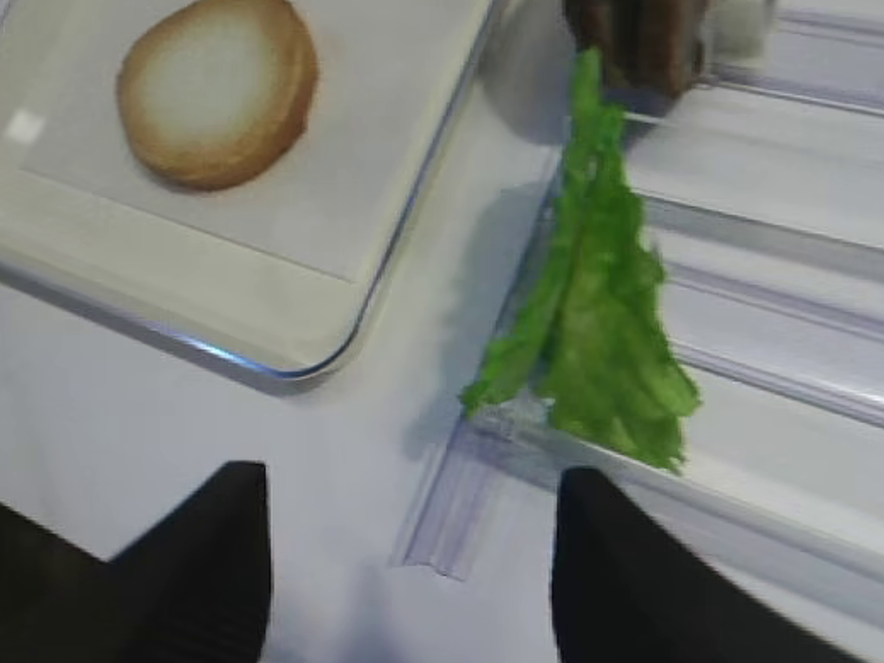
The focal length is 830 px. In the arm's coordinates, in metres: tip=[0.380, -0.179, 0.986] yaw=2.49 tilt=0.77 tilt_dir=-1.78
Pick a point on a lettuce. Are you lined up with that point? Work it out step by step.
Lettuce: at (598, 294)
Where the gripper would land, going straight down: (619, 558)
Error right in the picture: about 0.011 m (measured in the arm's xy plane; from this camera angle, the point appears left of the landing spot)
Error up in the picture: about 0.068 m
Picture right, in the arm's axes = (cos(yaw), sin(yaw)) = (cos(2.49), sin(2.49)) = (-0.795, 0.606)
Picture up, in the arm's axes = (-sin(yaw), cos(yaw)) = (-0.606, -0.795)
Move = error right * picture right + error up * picture up = 0.011 * (-0.795, 0.606) + 0.068 * (-0.606, -0.795) = (-0.050, -0.047) m
New position = tip + move = (0.380, -0.179) + (-0.050, -0.047) = (0.330, -0.226) m
Length of the move = sqrt((-0.050)^2 + (-0.047)^2) = 0.069 m
Lined up (within 0.02 m)? 0.069 >= 0.02, so no
